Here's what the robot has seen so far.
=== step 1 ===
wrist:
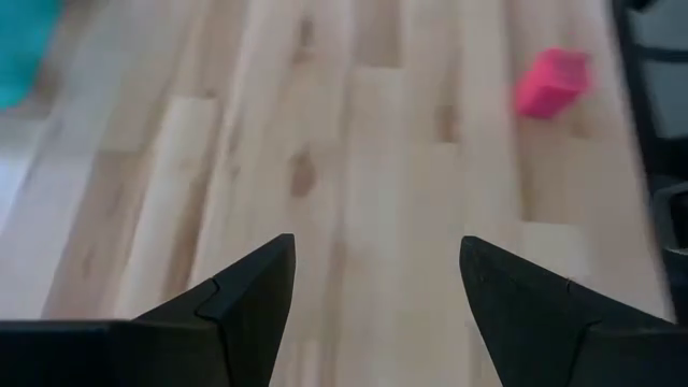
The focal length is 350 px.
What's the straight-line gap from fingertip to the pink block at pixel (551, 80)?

roughly 20.6 cm

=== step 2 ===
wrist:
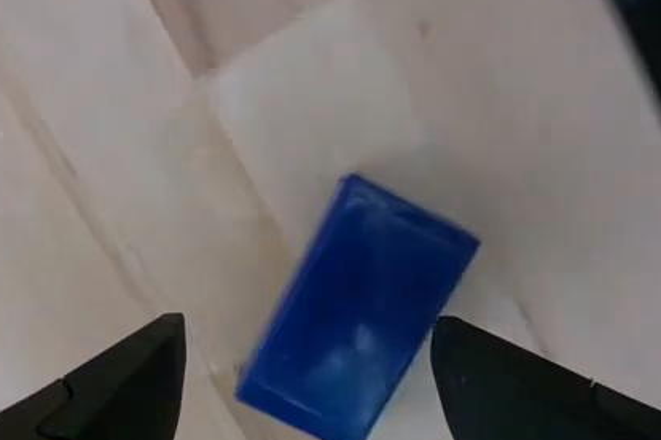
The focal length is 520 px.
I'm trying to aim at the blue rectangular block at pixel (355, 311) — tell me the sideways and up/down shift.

right 1.3 cm, then up 0.1 cm

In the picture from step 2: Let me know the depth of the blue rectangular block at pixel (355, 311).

roughly 12.5 cm

